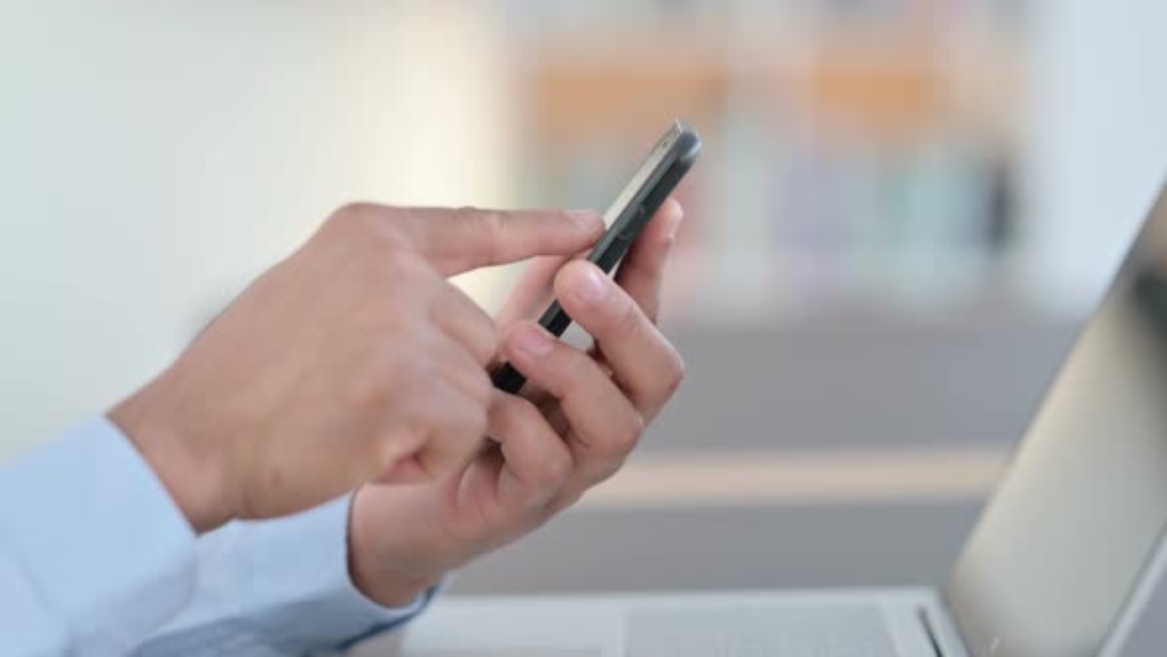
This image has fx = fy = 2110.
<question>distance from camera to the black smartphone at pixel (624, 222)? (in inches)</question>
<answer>33.6 inches</answer>
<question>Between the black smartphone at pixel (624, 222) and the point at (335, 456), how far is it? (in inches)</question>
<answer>6.9 inches</answer>
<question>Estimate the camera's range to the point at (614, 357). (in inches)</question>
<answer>34.5 inches</answer>
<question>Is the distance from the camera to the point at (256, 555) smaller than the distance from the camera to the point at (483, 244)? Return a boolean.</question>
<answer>false</answer>
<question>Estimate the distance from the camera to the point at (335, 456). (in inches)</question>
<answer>29.4 inches</answer>
